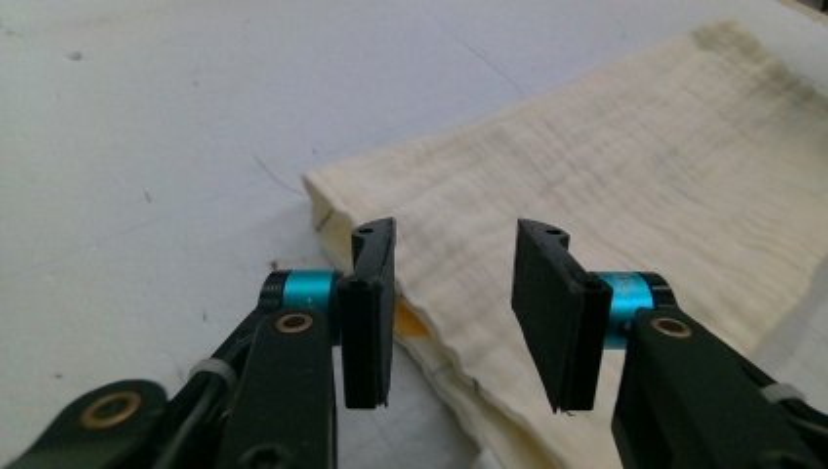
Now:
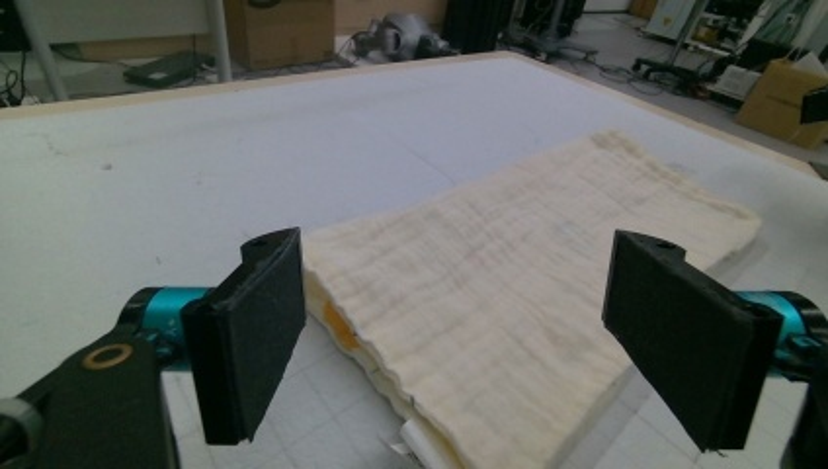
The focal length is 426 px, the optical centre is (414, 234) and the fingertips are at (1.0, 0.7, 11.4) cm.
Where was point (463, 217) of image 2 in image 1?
[539, 141]
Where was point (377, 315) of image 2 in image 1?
[430, 269]
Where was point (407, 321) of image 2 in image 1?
[466, 277]
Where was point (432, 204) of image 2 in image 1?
[497, 121]
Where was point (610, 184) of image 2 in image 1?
[721, 100]
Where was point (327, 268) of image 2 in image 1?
[362, 204]
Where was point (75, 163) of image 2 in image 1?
[32, 48]
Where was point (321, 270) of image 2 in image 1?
[354, 209]
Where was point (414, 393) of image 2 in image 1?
[478, 376]
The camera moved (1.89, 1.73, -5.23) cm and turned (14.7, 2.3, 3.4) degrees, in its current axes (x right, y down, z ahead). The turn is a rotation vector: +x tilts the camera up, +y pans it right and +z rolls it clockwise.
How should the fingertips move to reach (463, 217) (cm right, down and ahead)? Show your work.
In image 1: (539, 141)
Lens distortion: small
With the camera's turn undone = (539, 141) rotated by (-14.7, -2.3, -3.4) degrees = (515, 246)
Disparity in x = 515 - 463 = 52 px
Pixels from centre = 515 - 414 = 101 px
Depth = (focal length · move right - pixels from centre · move ahead) / disparity = (426 · 1.89 - 101 · (-5.23)) / 52 = (805.14 - (-528.23)) / 52 = 1333.37 / 52 = 25.6 cm
Right of the camera = (x - centre x) · depth / focal length = (463 - 414) · 25.6 / 426 = 2.9 cm
Down from the camera = (y - centre y) · depth / focal length = (217 - 234) · 25.6 / 426 = -1.0 cm
Offset = (right, down, depth) - fingertips = (2.9, -1.0, 25.6) - (1.0, 0.7, 11.4) = (1.9, -1.7, 14.2) cm
Between the fingers? no
